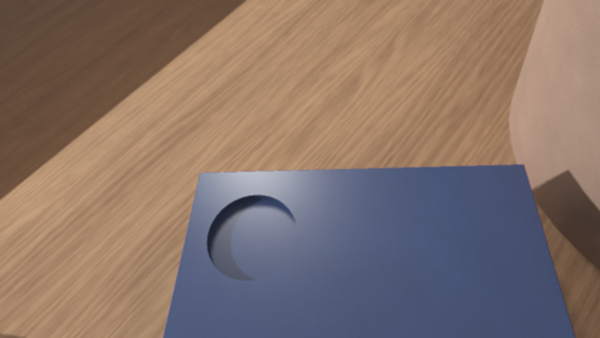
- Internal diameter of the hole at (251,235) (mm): 35 millimeters
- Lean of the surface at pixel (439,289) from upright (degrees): 90°
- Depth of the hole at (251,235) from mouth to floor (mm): 4 millimeters
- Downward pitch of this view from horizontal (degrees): 56°
